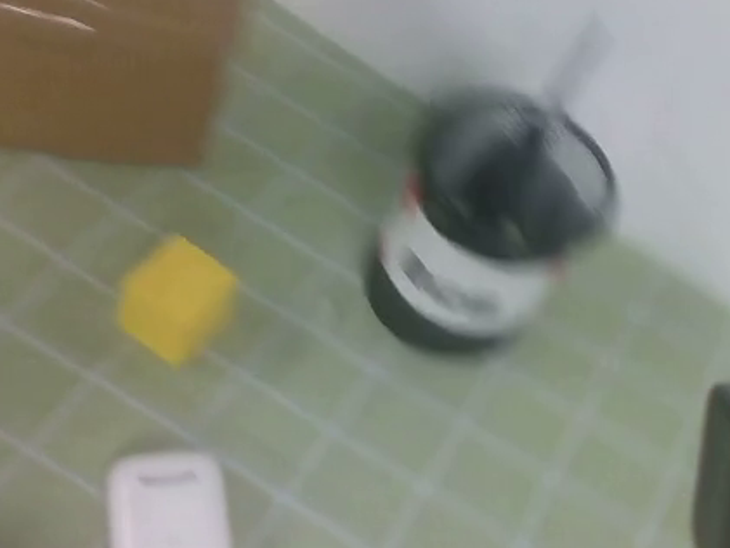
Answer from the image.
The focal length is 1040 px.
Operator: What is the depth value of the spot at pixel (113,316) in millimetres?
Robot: 462 millimetres
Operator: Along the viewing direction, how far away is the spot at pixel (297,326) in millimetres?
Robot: 486 millimetres
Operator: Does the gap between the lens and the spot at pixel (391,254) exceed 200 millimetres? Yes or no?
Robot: yes
